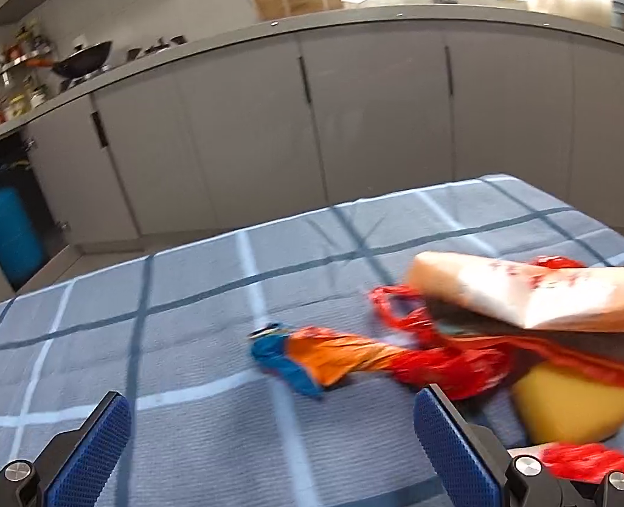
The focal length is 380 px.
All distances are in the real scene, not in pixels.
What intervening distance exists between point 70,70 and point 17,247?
2.765 feet

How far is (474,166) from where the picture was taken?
110.1 cm

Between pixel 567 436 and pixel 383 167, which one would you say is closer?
pixel 567 436

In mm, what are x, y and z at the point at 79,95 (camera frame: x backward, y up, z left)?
(-1163, 643, 870)

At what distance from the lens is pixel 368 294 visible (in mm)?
284

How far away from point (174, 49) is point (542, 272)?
1.233m

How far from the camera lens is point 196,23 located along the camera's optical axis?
1.474 meters

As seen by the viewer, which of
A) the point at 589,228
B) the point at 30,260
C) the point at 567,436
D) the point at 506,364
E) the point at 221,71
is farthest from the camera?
the point at 30,260

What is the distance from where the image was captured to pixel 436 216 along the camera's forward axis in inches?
14.97

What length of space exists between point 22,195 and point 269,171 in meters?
1.244

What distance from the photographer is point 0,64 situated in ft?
4.501

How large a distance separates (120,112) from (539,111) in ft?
4.688

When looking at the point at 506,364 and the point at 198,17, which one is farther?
the point at 198,17

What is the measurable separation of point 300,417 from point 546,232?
0.307 metres

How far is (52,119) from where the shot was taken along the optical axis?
48.48 inches

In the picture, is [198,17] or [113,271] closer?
[113,271]

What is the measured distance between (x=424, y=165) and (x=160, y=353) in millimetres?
1057

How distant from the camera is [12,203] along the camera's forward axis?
4.271 feet

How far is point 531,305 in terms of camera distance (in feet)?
0.569

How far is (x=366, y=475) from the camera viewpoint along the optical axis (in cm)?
16.3

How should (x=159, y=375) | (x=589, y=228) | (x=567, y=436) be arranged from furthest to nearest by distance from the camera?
1. (x=589, y=228)
2. (x=159, y=375)
3. (x=567, y=436)

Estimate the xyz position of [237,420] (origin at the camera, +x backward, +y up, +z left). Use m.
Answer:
(-0.203, -0.098, 0.043)

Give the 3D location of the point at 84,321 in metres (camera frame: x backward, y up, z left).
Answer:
(-0.310, -0.062, 0.218)
